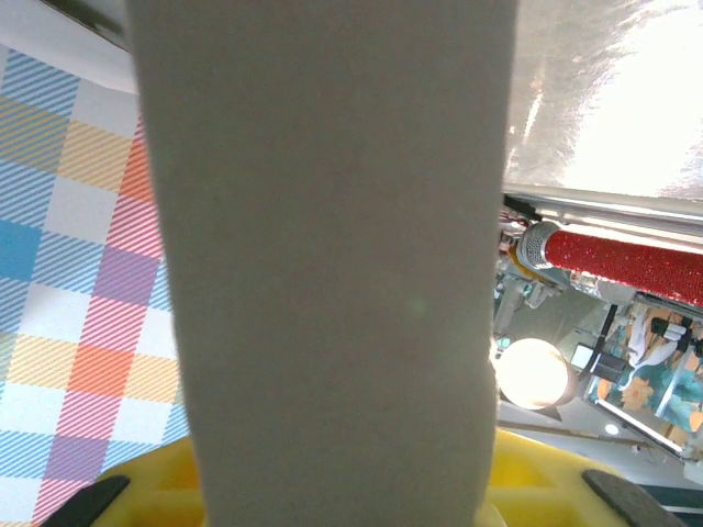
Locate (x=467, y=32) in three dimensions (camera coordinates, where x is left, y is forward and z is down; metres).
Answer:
(-0.013, 0.046, -0.025)

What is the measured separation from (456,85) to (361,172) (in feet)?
0.047

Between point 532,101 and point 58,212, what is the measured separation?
0.717 metres

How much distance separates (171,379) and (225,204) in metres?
0.823

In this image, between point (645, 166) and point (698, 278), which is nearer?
point (645, 166)

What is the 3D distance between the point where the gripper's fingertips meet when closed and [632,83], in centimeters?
12.0

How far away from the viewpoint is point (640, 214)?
0.907ft

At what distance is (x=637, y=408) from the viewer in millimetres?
2521

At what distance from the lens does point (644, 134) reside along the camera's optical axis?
0.499 ft

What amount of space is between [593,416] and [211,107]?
3154 mm

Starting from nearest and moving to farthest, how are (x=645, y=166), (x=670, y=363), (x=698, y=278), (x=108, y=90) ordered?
(x=645, y=166)
(x=698, y=278)
(x=108, y=90)
(x=670, y=363)

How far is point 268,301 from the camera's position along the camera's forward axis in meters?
0.052

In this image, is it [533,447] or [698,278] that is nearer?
[533,447]

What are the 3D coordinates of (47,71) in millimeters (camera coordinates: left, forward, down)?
(428, 612, -277)

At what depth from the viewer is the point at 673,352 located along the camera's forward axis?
243.4cm

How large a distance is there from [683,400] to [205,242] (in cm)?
314.7

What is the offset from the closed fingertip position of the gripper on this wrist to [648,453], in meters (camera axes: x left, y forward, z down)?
(-1.817, 2.479, 1.103)

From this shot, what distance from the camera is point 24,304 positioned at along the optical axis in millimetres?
677

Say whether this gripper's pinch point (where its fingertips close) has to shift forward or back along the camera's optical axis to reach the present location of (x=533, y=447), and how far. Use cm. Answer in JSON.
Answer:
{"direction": "back", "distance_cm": 2.3}

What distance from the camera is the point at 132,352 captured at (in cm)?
74.8

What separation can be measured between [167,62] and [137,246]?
740 mm

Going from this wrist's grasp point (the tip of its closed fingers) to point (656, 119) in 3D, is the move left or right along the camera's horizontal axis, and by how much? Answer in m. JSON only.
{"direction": "right", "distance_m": 0.098}

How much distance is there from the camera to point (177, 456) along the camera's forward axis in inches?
2.72

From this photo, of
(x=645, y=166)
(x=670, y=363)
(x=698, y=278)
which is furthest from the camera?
(x=670, y=363)

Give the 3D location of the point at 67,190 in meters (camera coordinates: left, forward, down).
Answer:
(0.428, 0.656, -0.114)

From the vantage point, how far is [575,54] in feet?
0.377
